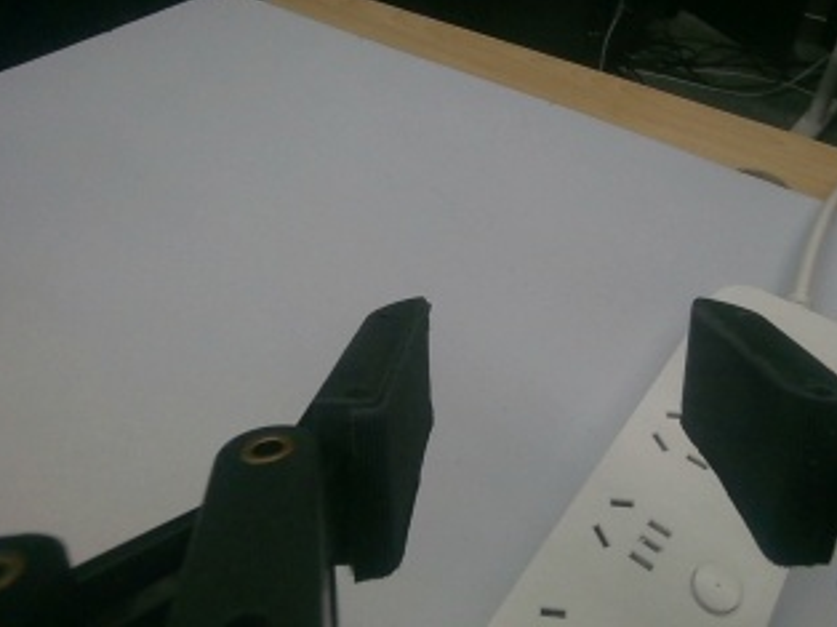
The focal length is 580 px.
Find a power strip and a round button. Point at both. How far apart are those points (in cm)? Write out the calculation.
Power strip: pixel (651, 558), depth ≈ 18.1 cm
Round button: pixel (718, 588), depth ≈ 17.5 cm
Offset across the image ≈ 1.9 cm
Depth offset = 18.1 − 17.5 = 0.6 cm
Distance = √(offset across the image² + depth offset²) = √(1.9² + 0.6²) = 2.0 cm
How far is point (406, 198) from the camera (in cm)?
35.1
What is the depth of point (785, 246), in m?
0.317
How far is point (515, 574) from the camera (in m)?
0.207
